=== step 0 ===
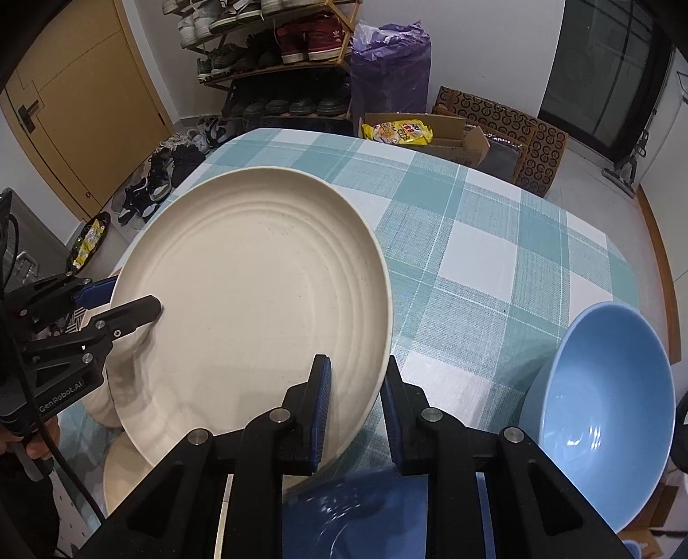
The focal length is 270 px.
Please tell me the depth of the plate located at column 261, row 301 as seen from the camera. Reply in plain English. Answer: Looks like 15.3 cm.
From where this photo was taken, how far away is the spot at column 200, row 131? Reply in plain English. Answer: Looks like 116.3 cm.
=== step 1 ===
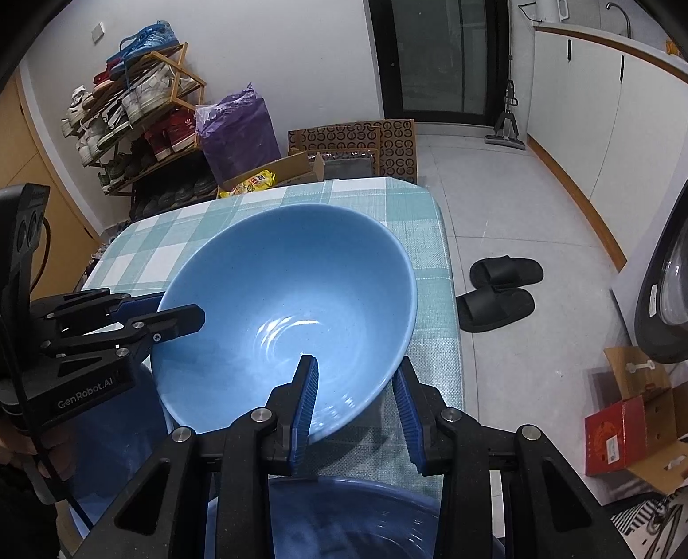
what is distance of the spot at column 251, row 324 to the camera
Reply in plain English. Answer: Close to 21.2 cm.
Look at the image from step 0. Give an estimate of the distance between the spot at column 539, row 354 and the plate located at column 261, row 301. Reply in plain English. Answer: That's roughly 23.3 cm.
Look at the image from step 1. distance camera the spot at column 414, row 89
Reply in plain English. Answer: About 131.1 cm from the camera.
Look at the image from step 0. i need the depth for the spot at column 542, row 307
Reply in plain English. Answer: Roughly 21.3 cm from the viewpoint.
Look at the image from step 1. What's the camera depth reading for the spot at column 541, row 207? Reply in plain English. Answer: About 94.5 cm from the camera.
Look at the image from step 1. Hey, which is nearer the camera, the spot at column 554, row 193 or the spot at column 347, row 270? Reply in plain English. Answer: It looks like the spot at column 347, row 270 is nearer.
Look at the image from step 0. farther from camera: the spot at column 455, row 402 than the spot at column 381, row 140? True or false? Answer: False
